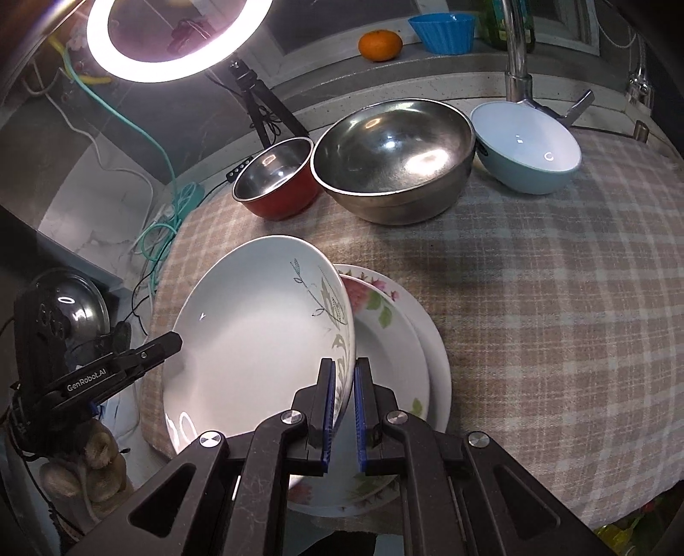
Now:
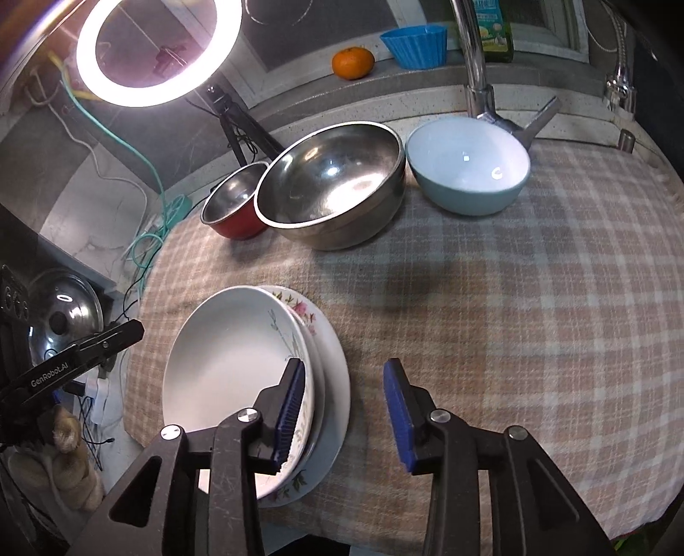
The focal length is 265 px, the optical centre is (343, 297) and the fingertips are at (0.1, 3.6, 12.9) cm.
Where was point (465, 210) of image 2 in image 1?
[530, 189]
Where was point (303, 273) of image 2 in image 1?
[367, 250]
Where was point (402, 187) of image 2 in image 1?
[471, 163]
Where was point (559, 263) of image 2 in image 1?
[605, 241]
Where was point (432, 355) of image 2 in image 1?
[514, 328]
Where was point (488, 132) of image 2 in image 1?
[536, 118]
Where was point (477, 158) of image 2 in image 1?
[529, 141]
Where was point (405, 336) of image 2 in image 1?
[486, 311]
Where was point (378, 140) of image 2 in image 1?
[433, 118]
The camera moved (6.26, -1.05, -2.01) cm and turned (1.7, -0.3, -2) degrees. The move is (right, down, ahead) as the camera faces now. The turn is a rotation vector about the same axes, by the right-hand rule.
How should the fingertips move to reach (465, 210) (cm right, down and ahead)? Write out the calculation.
Same point in image 1: (530, 189)
Lens distortion: too large to triangulate
Estimated depth ≈ 19.2 cm
Right of the camera ≈ 10.0 cm
Down from the camera ≈ -7.1 cm
From the fingertips = (right, down, depth) − fingertips = (10.0, -7.1, 19.2) − (0.1, 3.6, 12.9) = (9.9, -10.7, 6.3) cm
Is that point where the fingertips would close? no
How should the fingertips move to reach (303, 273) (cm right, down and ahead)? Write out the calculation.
Same point in image 1: (367, 250)
Lens distortion: small
Corrected for the turn = (367, 250) rotated by (-1.7, 0.3, 2) degrees = (370, 259)
Parallax in x = 370 − 303 = 67 px
Pixels from centre = 370 − 343 = 27 px
Depth = (focal length × move right − pixels from centre × move ahead) / parallax = (265 × 6.26 − 27 × (-2.01)) / 67 = (1658.9 − (-54.27)) / 67 = 1713.17 / 67 = 25.6 cm
Right of the camera = (x − centre x) × depth / focal length = (303 − 343) × 25.6 / 265 = -3.9 cm
Down from the camera = (y − centre y) × depth / focal length = (273 − 297) × 25.6 / 265 = -2.3 cm
From the fingertips = (right, down, depth) − fingertips = (-3.9, -2.3, 25.6) − (0.1, 3.6, 12.9) = (-4.0, -5.9, 12.7) cm
Is that point where the fingertips would close? no
